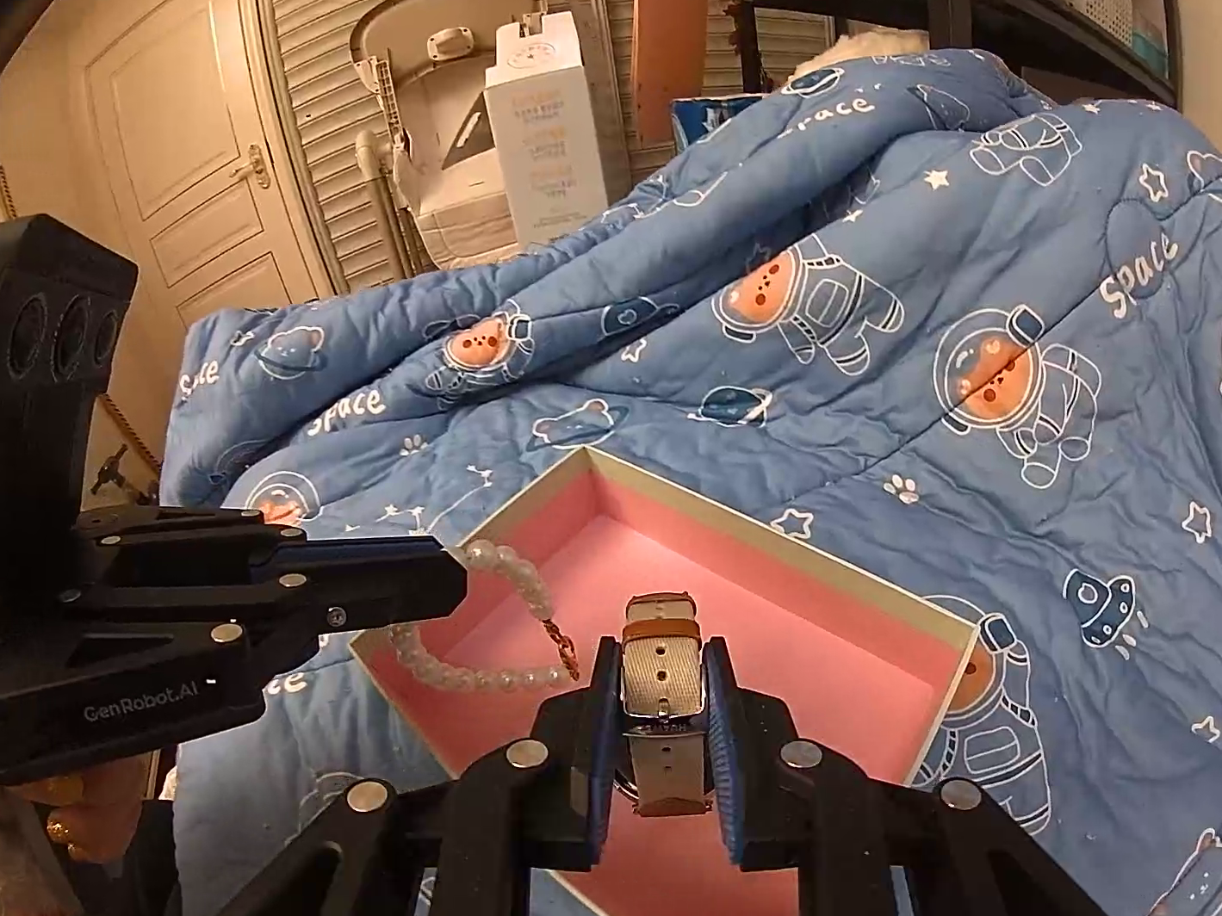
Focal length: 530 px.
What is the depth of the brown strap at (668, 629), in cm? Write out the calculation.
Physical size ≈ 1.8 cm
Edge pixels: (621, 632), (700, 628)
Apparent size = √((700 − 621)² + (632 − 628)²) = 79 px
Depth = focal length × physical size ÷ apparent size = 530 × 1.8 ÷ 79 = 12.1 cm
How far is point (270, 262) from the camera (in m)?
1.494
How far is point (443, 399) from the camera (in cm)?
36.2
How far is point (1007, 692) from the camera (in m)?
0.188
